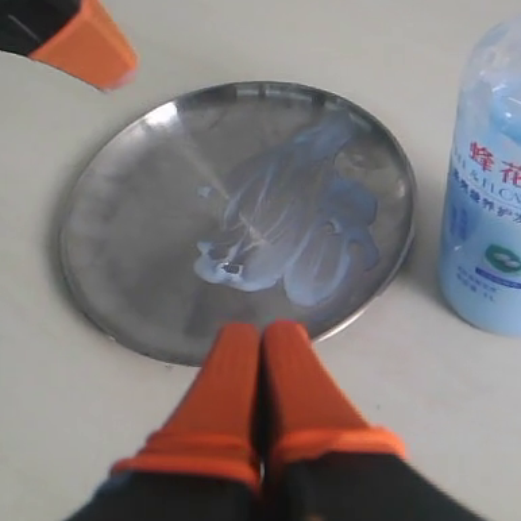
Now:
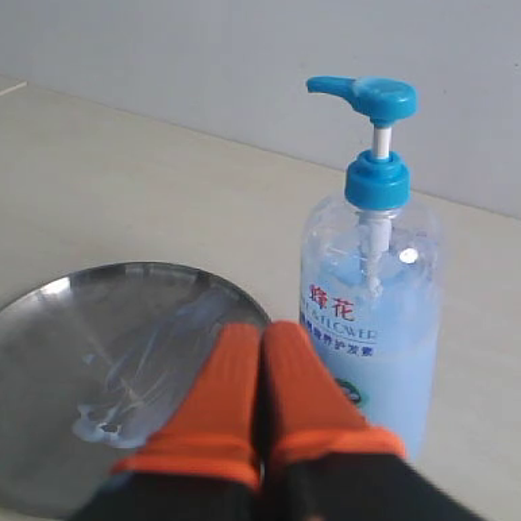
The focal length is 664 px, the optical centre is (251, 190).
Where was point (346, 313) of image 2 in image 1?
[518, 180]
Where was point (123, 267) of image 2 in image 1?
[234, 88]
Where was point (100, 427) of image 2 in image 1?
[222, 267]
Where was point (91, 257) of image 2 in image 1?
[198, 73]
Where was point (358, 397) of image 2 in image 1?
[519, 265]
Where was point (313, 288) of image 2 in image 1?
[476, 147]
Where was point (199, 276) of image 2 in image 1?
[318, 96]
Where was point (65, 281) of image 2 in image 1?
[172, 106]
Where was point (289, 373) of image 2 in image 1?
on the gripper
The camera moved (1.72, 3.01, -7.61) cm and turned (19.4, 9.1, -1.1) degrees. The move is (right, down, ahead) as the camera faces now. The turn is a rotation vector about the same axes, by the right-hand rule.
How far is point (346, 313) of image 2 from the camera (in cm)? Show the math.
In image 1: (518, 180)
Lens distortion: small
Corrected for the turn = (518, 180) rotated by (-19.4, -9.1, 1.1) degrees = (410, 412)
Parallax in y = 412 - 313 = 99 px
Pixels from centre = 412 - 190 = 222 px
Depth = (focal length · move down - pixels from centre · move ahead) / parallax = (664 · 3.01 - 222 · (-7.61)) / 99 = (1998.64 - (-1689.42)) / 99 = 3688.06 / 99 = 37.3 cm
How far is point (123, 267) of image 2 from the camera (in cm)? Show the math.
In image 1: (234, 88)
Lens distortion: small
Corrected for the turn = (234, 88) rotated by (-19.4, -9.1, 1.1) degrees = (126, 314)
Parallax in y = 314 - 267 = 47 px
Pixels from centre = 314 - 190 = 124 px
Depth = (focal length · move down - pixels from centre · move ahead) / parallax = (664 · 3.01 - 124 · (-7.61)) / 47 = (1998.64 - (-943.64)) / 47 = 2942.28 / 47 = 62.6 cm
